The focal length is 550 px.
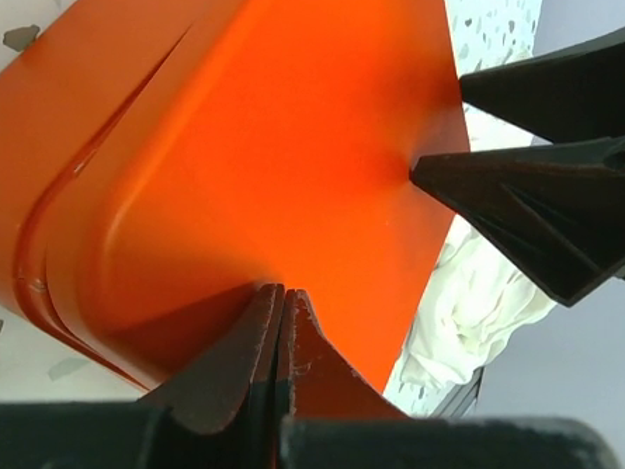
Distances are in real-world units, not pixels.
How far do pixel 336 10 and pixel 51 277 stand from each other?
0.338 feet

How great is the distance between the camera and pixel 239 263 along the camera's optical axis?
0.449 ft

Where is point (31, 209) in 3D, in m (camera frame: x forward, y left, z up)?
(0.105, 0.054, 0.005)

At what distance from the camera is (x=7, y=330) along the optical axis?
6.52 inches

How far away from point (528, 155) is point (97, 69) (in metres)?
0.146

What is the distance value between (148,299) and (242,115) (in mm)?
46

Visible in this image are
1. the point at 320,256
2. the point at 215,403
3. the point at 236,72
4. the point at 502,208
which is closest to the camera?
the point at 215,403

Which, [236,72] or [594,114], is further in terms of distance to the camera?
[594,114]

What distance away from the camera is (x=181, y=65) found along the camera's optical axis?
0.381 ft

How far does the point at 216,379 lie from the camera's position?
0.279 ft

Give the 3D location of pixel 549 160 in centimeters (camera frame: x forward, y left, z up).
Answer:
(18.7, -8.2, 2.6)

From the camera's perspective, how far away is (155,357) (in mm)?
118

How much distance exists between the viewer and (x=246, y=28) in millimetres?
122

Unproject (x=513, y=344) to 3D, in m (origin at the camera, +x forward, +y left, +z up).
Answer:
(0.731, -0.266, -0.146)

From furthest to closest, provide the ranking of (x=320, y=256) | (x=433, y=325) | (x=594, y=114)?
(x=433, y=325), (x=594, y=114), (x=320, y=256)

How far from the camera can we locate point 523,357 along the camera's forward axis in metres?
0.728

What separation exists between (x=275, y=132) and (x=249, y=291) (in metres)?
0.041

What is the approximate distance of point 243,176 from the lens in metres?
0.131

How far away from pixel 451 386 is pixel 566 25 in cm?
44.0

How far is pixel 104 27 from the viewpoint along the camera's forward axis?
137mm

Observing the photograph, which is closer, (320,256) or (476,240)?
(320,256)

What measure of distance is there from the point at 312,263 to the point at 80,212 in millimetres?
81

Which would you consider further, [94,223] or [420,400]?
[420,400]
